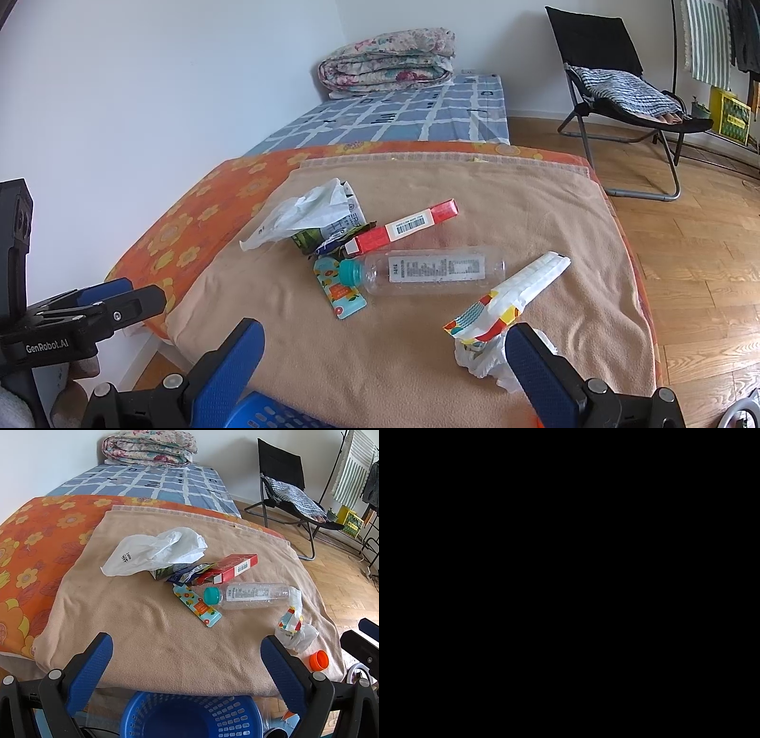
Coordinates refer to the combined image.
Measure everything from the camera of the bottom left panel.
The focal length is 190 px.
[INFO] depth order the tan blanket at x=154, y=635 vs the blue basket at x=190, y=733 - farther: The blue basket.
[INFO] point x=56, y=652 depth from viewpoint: 23.0 cm.
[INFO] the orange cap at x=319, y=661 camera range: 30.6 cm.
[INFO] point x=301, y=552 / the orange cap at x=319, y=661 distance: 133.5 cm.
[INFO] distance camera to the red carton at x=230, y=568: 34.7 cm.
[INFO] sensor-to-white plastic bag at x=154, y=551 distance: 31.3 cm.
